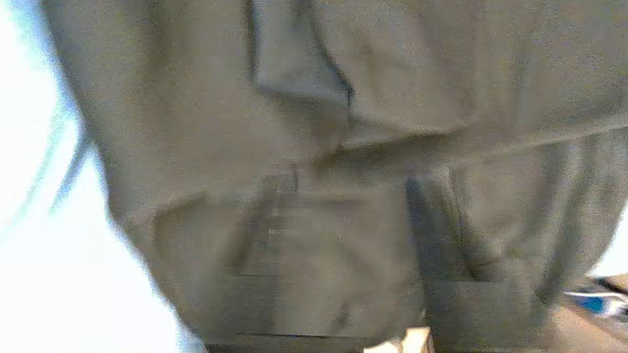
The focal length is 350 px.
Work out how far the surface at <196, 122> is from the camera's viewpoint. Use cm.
Depth: 22.6 cm.
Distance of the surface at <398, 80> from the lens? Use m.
I'd say 0.234 m.
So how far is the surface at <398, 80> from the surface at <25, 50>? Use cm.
I get 22.4 cm.
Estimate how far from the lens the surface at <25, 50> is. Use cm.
19.9 cm, roughly.
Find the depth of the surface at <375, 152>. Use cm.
25.3 cm from the camera.
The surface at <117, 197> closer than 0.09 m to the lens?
No
